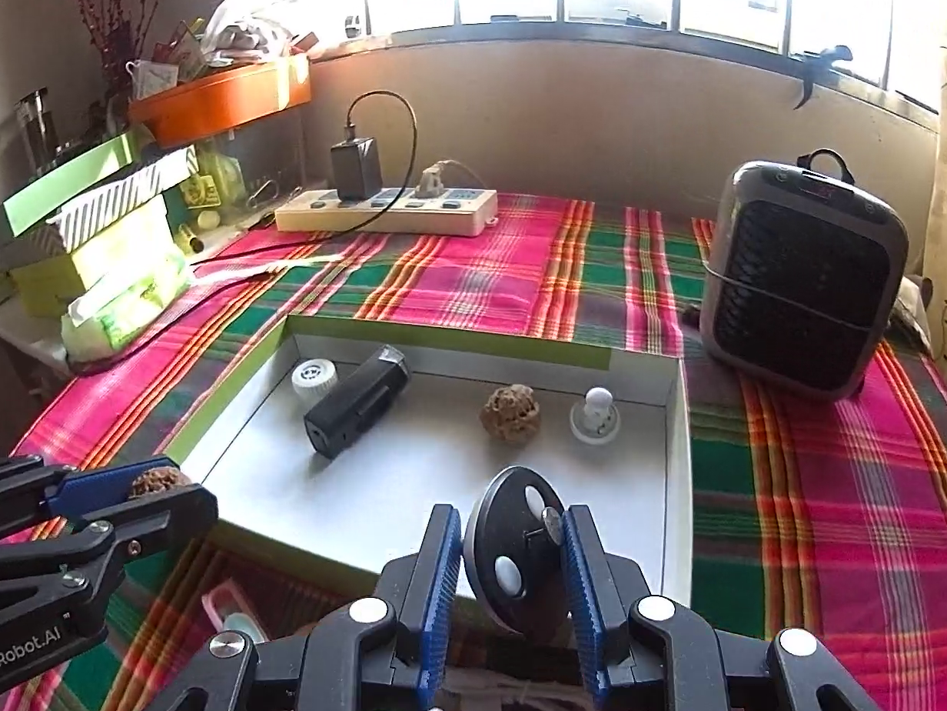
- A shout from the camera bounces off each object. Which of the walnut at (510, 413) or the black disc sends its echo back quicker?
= the black disc
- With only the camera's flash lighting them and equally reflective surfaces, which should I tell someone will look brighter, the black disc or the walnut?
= the black disc
